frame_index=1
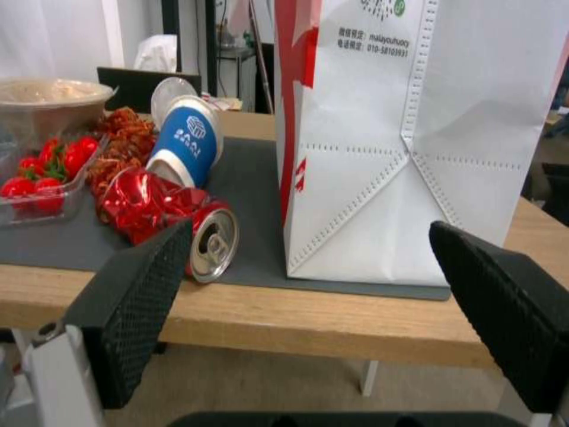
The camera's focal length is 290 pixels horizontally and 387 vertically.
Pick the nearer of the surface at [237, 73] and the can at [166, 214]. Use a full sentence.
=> Measured from the camera, the closer of the surface at [237, 73] and the can at [166, 214] is the can at [166, 214].
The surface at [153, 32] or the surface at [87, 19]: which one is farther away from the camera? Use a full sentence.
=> Between the surface at [153, 32] and the surface at [87, 19], the greater distance from the camera belongs to the surface at [153, 32].
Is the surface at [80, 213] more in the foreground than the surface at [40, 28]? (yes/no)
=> Yes.
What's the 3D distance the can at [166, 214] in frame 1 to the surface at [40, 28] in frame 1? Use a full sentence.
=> As the crow flies, the can at [166, 214] in frame 1 to the surface at [40, 28] in frame 1 is 0.848 m.
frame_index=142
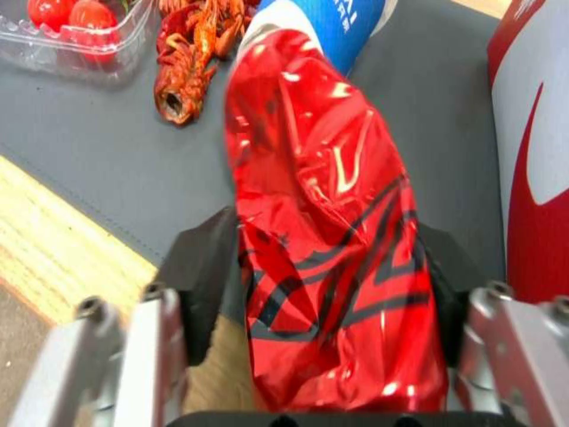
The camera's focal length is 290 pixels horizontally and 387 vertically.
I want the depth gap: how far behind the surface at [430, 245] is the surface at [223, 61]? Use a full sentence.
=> Behind the surface at [430, 245], at a greater camera distance, sits the surface at [223, 61], by 0.115 m.
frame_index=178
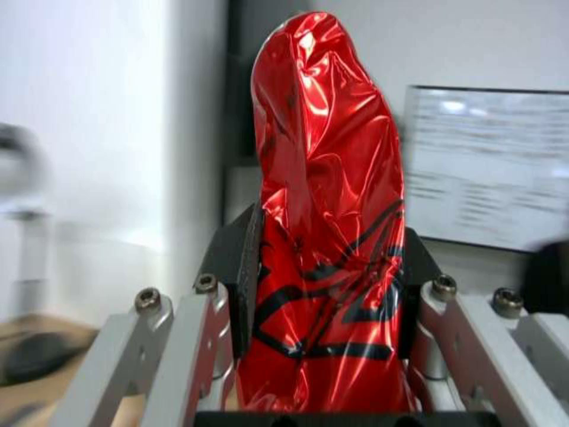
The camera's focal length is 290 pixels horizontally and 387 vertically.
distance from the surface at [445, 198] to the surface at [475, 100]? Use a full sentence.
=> The 3D distance between the surface at [445, 198] and the surface at [475, 100] comes to 0.559 m.
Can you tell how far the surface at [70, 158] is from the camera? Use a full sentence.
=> From the lens, the surface at [70, 158] is about 0.829 m away.
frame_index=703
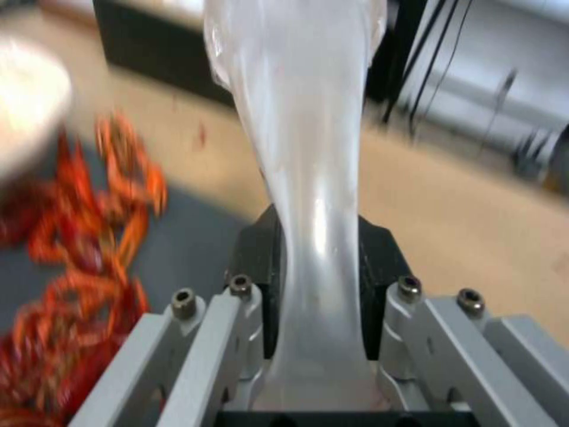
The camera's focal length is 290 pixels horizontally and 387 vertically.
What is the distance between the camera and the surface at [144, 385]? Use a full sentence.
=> The surface at [144, 385] sits 0.063 m from the camera.
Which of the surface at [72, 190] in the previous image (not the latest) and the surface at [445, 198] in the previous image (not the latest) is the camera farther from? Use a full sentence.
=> Comparing the surface at [72, 190] in the previous image (not the latest) with the surface at [445, 198] in the previous image (not the latest), the object at greater depth is the surface at [445, 198] in the previous image (not the latest).
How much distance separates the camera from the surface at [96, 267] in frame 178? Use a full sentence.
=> The estimated depth of the surface at [96, 267] in frame 178 from the camera is 0.852 m.
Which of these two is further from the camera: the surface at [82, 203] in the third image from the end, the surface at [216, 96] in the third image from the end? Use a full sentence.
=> From the camera's viewpoint, the farther of the surface at [82, 203] in the third image from the end and the surface at [216, 96] in the third image from the end is the surface at [216, 96] in the third image from the end.
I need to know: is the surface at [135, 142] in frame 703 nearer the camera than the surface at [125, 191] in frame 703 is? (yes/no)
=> No.
